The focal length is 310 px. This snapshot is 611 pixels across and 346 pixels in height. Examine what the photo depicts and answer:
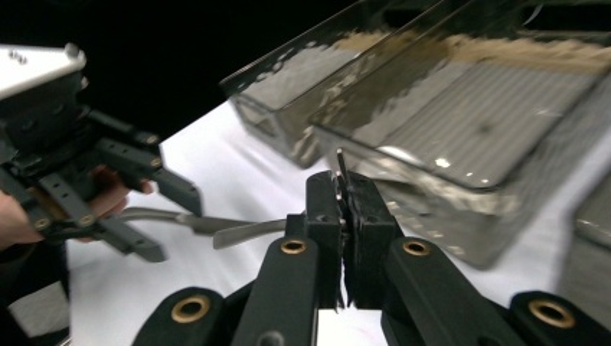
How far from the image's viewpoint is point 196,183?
39.4 centimetres

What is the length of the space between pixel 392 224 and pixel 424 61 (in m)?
0.290

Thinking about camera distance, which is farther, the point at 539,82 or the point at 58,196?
the point at 539,82

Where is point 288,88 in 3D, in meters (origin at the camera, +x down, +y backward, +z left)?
(-0.124, -0.460, 0.024)

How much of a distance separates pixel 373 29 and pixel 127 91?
1.986 feet

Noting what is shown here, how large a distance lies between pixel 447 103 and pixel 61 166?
0.349 m

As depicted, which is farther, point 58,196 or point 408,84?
point 408,84

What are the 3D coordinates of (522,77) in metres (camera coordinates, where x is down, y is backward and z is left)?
(-0.099, -0.322, -0.225)

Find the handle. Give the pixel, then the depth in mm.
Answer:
(238, 229), 285 mm

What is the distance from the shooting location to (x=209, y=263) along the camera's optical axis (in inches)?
11.24

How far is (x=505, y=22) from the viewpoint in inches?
13.19

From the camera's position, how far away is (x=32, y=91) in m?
0.190

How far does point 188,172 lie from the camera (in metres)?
0.421

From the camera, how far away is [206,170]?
40.8 centimetres

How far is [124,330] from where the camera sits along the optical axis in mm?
263

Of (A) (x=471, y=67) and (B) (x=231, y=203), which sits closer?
(B) (x=231, y=203)

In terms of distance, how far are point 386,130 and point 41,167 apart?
28.6cm

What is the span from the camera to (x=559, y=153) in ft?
0.613
